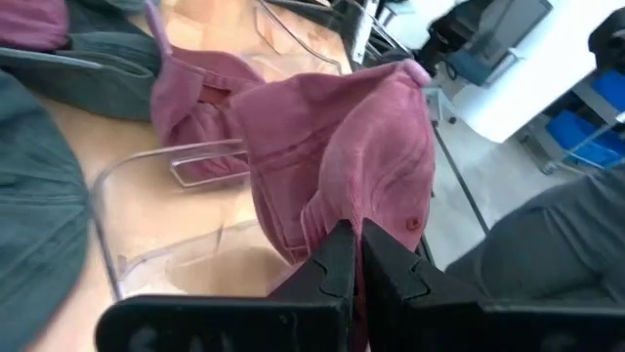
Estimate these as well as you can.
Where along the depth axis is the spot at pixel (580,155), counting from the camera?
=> 3145 millimeters
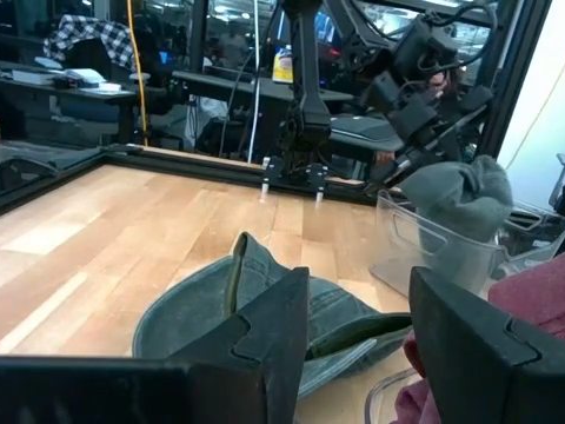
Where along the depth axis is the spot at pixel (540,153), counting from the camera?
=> 3248 millimeters
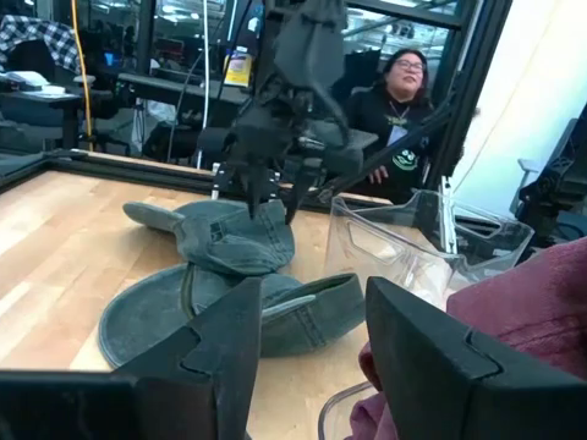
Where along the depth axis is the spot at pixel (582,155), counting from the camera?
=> 823 millimeters
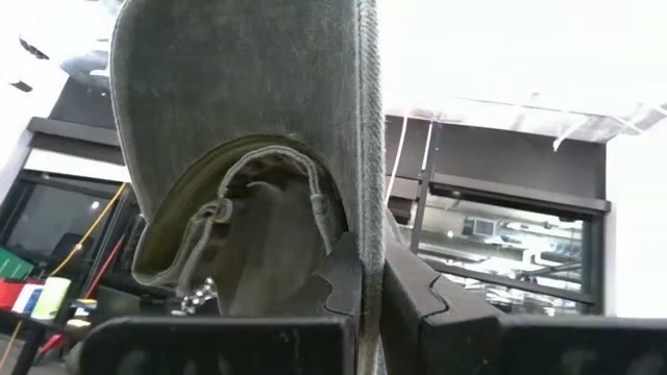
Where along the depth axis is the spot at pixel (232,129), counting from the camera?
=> 170 millimeters
